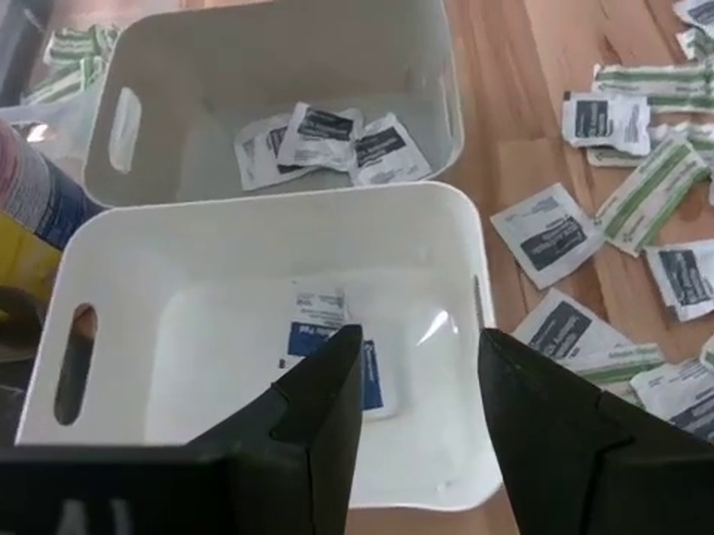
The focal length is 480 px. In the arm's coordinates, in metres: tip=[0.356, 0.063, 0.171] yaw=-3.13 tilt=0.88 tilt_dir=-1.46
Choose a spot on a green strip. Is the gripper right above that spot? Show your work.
Green strip: at (653, 180)
Where the gripper would land: (445, 462)
Gap right in the image ≈ 0.141 m
Gap up in the image ≈ 0.163 m
Image right, in the arm's axes = (cos(yaw), sin(yaw)) = (cos(-3.13), sin(-3.13)) = (-1.000, -0.012)
Image up, in the arm's axes = (-sin(yaw), cos(yaw)) = (0.012, -1.000)
Move = gap right × image right + gap up × image up = 0.141 × (-1.000, -0.012) + 0.163 × (0.012, -1.000) = (-0.139, -0.165) m
New position = tip + move = (0.356, 0.063) + (-0.139, -0.165) = (0.217, -0.102) m
Distance to move = √((-0.139)² + (-0.165)²) = 0.216 m
Lined up (within 0.02 m)? 0.216 ≥ 0.02, so no
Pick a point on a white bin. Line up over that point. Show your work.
White bin: at (183, 269)
Where the gripper would land: (445, 462)
Gap right in the image ≈ -0.145 m
Gap up in the image ≈ 0.102 m
Image right, in the arm's axes = (cos(yaw), sin(yaw)) = (cos(-3.13), sin(-3.13)) = (-1.000, -0.012)
Image up, in the arm's axes = (-sin(yaw), cos(yaw)) = (0.012, -1.000)
Move = gap right × image right + gap up × image up = -0.145 × (-1.000, -0.012) + 0.102 × (0.012, -1.000) = (0.146, -0.100) m
New position = tip + move = (0.356, 0.063) + (0.146, -0.100) = (0.502, -0.037) m
Distance to move = √(0.146² + (-0.100)²) = 0.177 m
Lined up before the move (within 0.02 m)? 0.177 ≥ 0.02, so no
